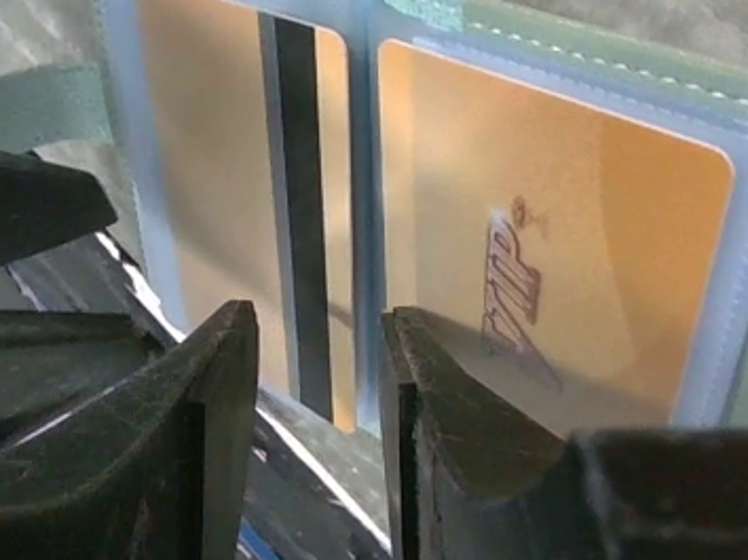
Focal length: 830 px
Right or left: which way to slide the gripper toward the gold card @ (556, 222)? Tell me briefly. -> Should be right.
